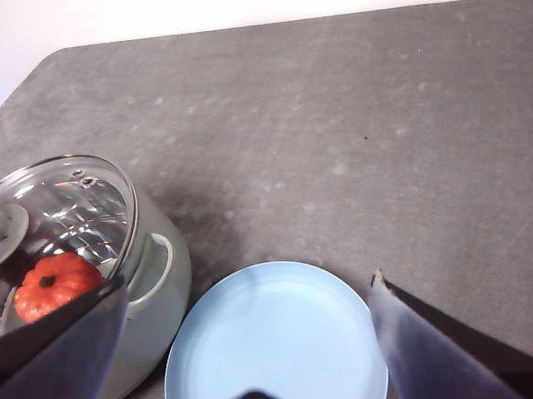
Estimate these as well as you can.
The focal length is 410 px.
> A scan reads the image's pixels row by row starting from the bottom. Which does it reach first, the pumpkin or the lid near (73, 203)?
The pumpkin
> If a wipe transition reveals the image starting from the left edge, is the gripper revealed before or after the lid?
After
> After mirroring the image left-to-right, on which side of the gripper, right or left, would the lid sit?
Right
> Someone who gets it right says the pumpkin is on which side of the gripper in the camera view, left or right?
Left
